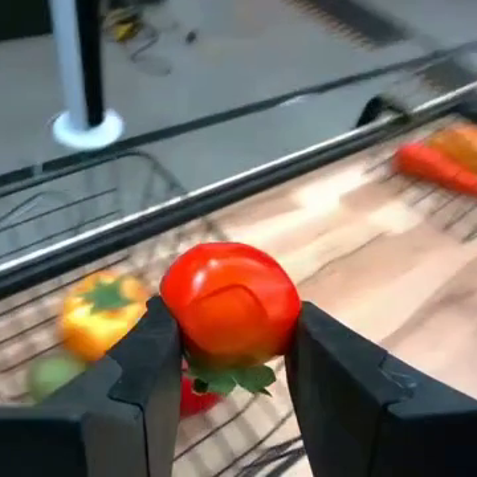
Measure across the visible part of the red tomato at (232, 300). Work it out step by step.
Actual size ≈ 3.0 cm
Edge pixels: (206, 244), (261, 363)
Apparent size = √((261 - 206)² + (363 - 244)²) = 131 px
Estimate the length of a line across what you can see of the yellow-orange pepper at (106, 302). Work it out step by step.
Actual size ≈ 7.8 cm
Edge pixels: (65, 344), (132, 277)
Apparent size = √((132 - 65)² + (344 - 277)²) = 95 px
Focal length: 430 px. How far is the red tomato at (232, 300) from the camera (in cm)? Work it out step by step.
Distance = focal length · actual size / apparent size = 430 · 3.0 / 131 = 9.8 cm
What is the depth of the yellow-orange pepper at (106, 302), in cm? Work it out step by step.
Distance = focal length · actual size / apparent size = 430 · 7.8 / 95 = 35.3 cm
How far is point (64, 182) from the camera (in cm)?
164.2
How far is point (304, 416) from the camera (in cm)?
9.0
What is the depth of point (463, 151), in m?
0.585
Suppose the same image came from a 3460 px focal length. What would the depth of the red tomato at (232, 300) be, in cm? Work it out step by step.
Distance = focal length · actual size / apparent size = 3460 · 3.0 / 131 = 79.2 cm
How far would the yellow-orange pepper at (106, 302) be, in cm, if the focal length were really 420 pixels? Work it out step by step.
Distance = focal length · actual size / apparent size = 420 · 7.8 / 95 = 34.5 cm
